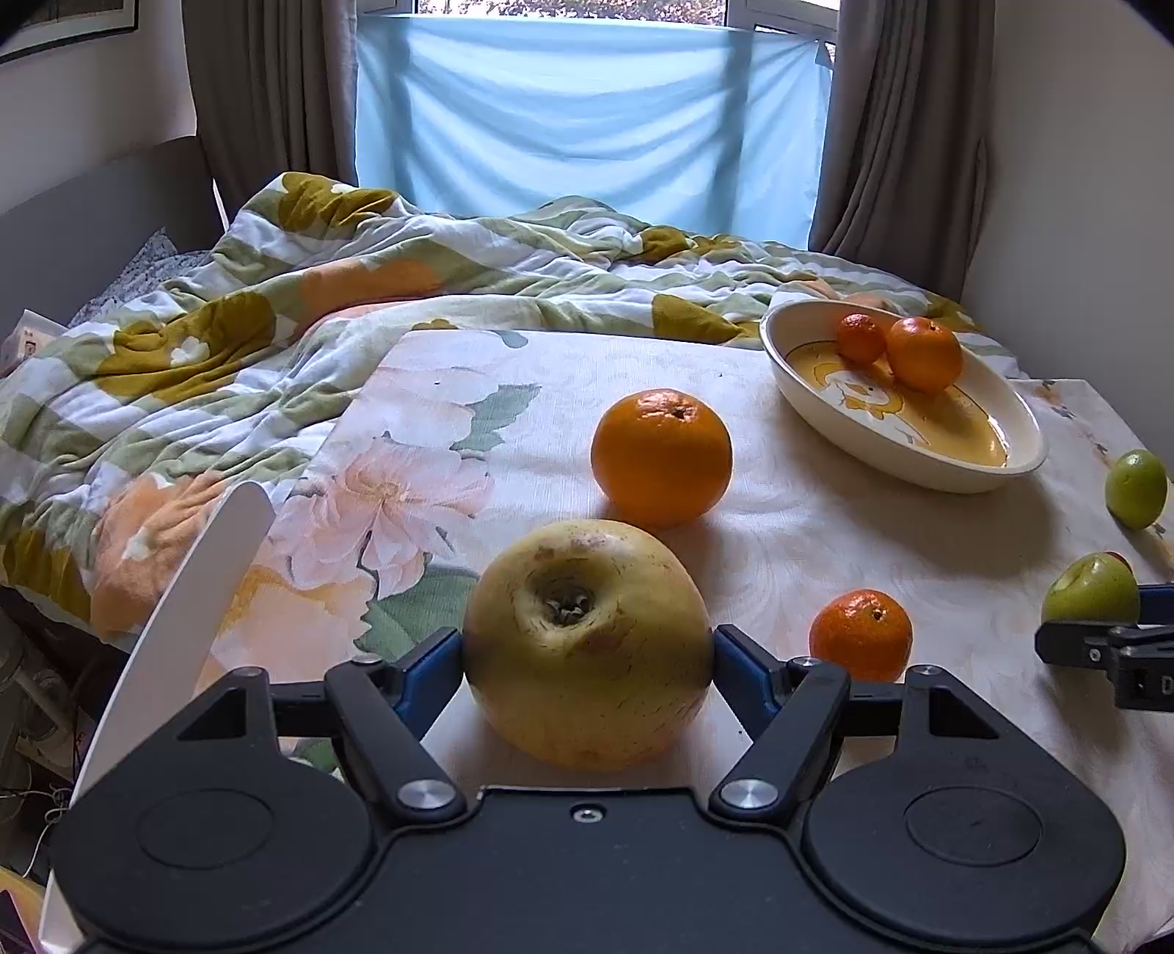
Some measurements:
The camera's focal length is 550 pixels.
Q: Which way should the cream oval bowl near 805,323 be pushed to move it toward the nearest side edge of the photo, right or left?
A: right
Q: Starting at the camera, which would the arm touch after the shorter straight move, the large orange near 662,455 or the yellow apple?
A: the yellow apple
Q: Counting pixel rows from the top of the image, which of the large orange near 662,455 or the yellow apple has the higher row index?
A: the yellow apple
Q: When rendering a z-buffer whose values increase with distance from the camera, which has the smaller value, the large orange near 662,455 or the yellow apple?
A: the yellow apple
